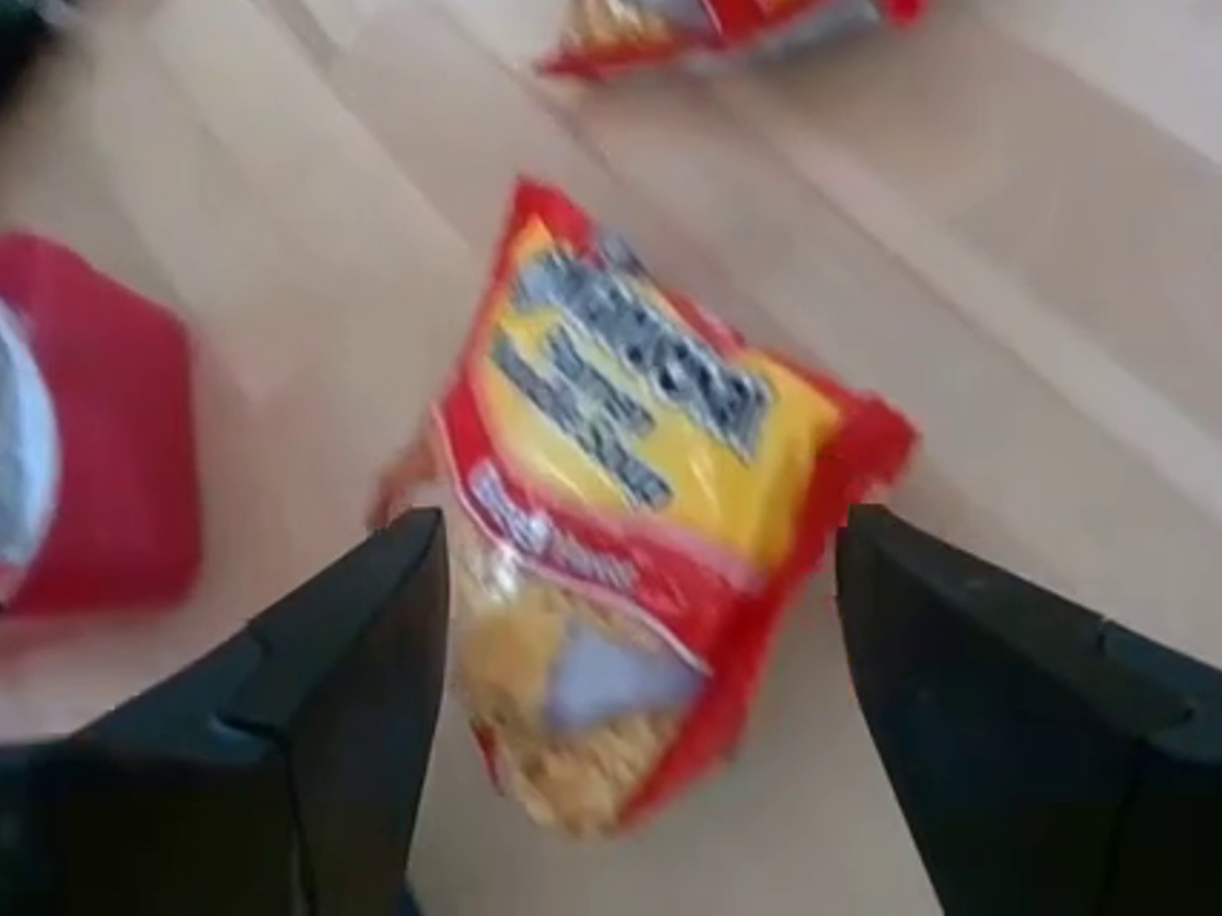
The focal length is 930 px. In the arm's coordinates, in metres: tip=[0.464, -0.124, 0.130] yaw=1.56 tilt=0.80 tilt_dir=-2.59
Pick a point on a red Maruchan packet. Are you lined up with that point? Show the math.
Red Maruchan packet: pixel (631, 530)
Going straight down, the gripper lands at: (880, 620)
Error right in the image ~ -0.035 m
Error up in the image ~ 0.015 m
Image right, in the arm's axes = (cos(yaw), sin(yaw)) = (cos(1.56), sin(1.56)) = (0.011, 1.000)
Image up, in the arm's axes = (-sin(yaw), cos(yaw)) = (-1.000, 0.011)
Move = error right * image right + error up * image up = -0.035 * (0.011, 1.000) + 0.015 * (-1.000, 0.011) = (-0.015, -0.035) m
New position = tip + move = (0.464, -0.124) + (-0.015, -0.035) = (0.449, -0.159) m
Distance to move = sqrt((-0.015)**2 + (-0.035)**2) = 0.038 m
Lined up (within 0.02 m)? 0.038 >= 0.02, so no
